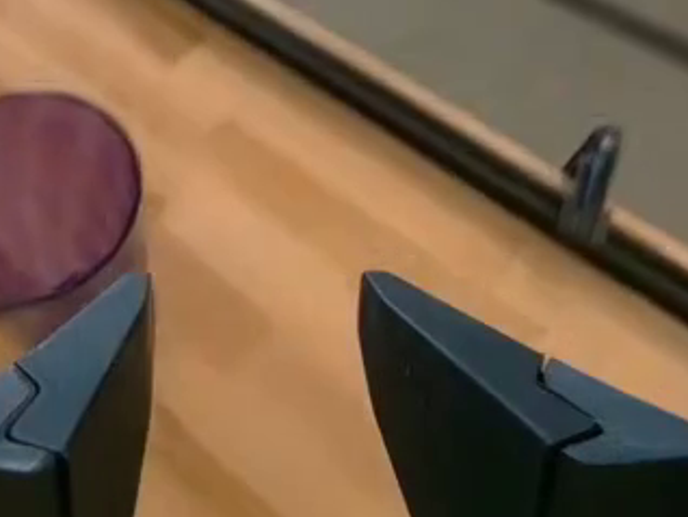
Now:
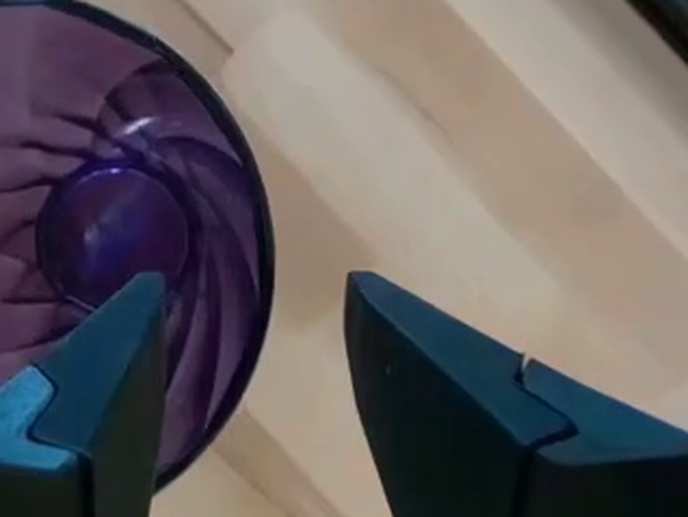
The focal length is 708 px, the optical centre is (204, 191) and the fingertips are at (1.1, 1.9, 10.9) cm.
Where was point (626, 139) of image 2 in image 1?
[427, 224]
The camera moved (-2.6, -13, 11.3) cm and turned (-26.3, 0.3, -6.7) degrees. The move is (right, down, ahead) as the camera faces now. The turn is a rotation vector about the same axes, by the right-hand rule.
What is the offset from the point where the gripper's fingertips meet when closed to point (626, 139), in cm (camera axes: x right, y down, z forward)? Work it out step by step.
Match in image 1: (427, 224)
Lens distortion: small
Without the rotation = (427, 224) rotated by (26.3, -0.3, 6.7) degrees = (455, -88)
Shift in y = -88 - 139 = -227 px
Pixels from centre = -88 - 191 = -279 px
Depth = (focal length * move down - pixels from centre * move ahead) / shift = (708 * (-13) - (-279) * 11.3) / (-227) = (-9204 - (-3152.7)) / (-227) = -6051.3 / (-227) = 26.7 cm
Right of the camera: about 16.1 cm
Down from the camera: about -2.0 cm
From the fingertips = (right, down, depth) - fingertips = (16.1, -2.0, 26.7) - (1.1, 1.9, 10.9) = (15.0, -3.9, 15.8) cm
Between the fingers? no
